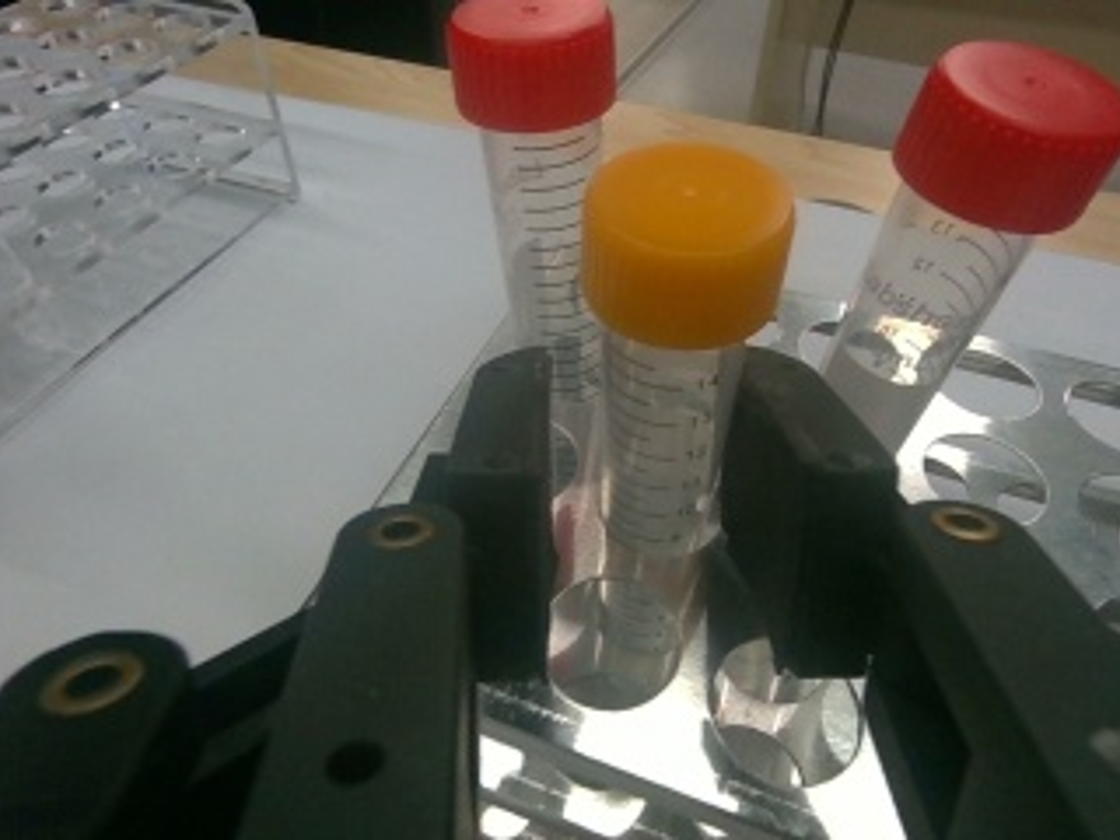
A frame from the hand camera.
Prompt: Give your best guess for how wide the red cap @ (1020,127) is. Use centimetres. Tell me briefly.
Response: 2.0 centimetres, roughly.

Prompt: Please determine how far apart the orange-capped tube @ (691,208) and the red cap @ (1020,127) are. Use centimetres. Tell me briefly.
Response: roughly 3.3 centimetres

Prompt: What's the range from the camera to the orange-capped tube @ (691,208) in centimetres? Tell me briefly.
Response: It's 7.1 centimetres away.

